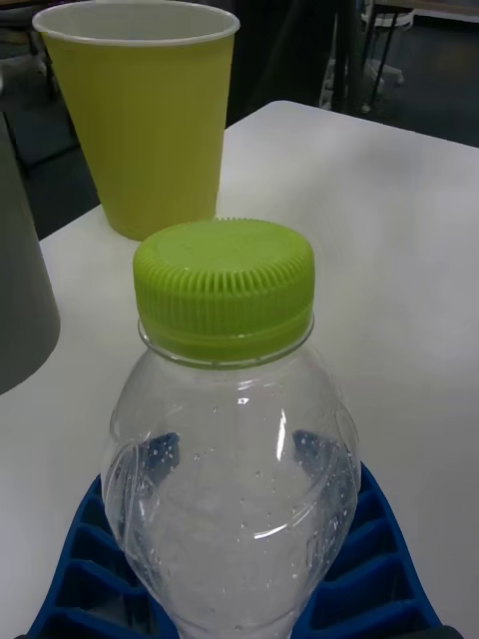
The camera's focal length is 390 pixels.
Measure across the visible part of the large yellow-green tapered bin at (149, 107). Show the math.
Real span ≈ 17.6 cm
Edges: (77, 130), (229, 81)
Span in pixels = √((229 - 77)² + (130 - 81)²) = 160 px
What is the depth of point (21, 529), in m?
0.286
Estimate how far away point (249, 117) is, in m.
0.829
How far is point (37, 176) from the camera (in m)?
2.055
